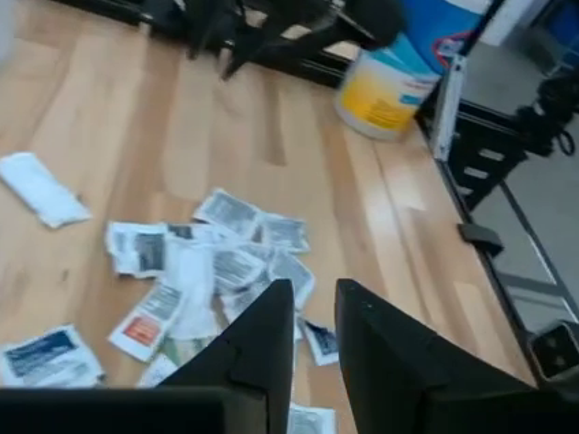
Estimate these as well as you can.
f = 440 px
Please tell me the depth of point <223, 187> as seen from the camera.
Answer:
about 43.1 cm
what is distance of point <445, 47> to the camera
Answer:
about 51.7 cm
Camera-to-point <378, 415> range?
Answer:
about 7.5 cm
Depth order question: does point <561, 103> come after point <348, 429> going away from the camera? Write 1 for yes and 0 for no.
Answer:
1
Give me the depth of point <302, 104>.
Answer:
about 60.3 cm
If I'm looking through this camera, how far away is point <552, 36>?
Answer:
about 421.6 cm
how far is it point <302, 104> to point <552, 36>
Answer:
about 462.8 cm
